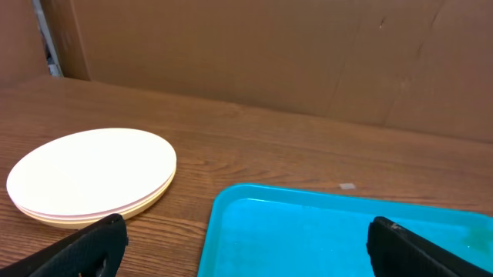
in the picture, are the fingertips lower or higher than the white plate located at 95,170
lower
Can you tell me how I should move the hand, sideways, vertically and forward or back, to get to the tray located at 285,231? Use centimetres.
right by 4.7 cm, down by 15.9 cm, forward by 15.0 cm
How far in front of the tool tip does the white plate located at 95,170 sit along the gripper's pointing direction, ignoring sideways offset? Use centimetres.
about 21.9 cm
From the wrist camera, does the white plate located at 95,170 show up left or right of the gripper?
left
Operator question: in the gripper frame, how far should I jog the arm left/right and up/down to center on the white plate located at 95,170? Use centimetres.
left by 21.0 cm, down by 11.8 cm
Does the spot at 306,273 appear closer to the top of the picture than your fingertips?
no
